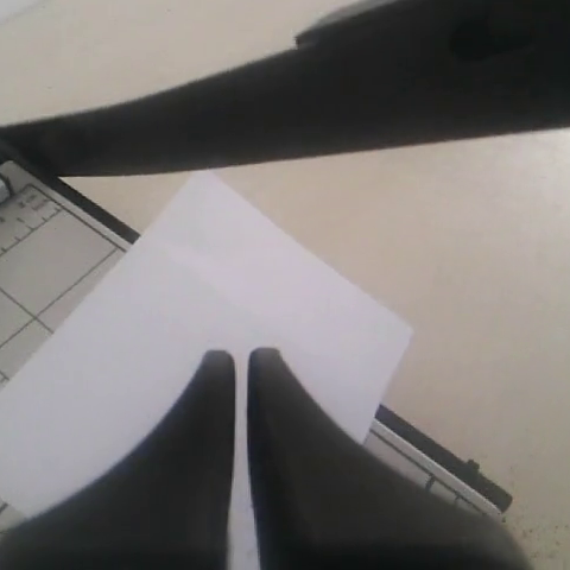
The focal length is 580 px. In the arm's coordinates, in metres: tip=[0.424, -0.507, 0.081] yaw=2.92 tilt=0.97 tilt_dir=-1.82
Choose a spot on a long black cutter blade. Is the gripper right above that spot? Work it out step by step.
Long black cutter blade: at (339, 107)
Where the gripper would land: (230, 522)
Error right in the picture ~ 0.016 m
Error up in the picture ~ 0.055 m
Picture right, in the arm's axes = (cos(yaw), sin(yaw)) = (cos(2.92), sin(2.92)) = (-0.976, 0.220)
Picture up, in the arm's axes = (-sin(yaw), cos(yaw)) = (-0.220, -0.976)
Move = error right * picture right + error up * picture up = 0.016 * (-0.976, 0.220) + 0.055 * (-0.220, -0.976) = (-0.028, -0.050) m
Target = tip + move = (0.424, -0.507) + (-0.028, -0.050) = (0.396, -0.557) m
Distance to move = sqrt((-0.028)**2 + (-0.050)**2) = 0.057 m
Lined up (within 0.02 m)? 0.057 >= 0.02, so no
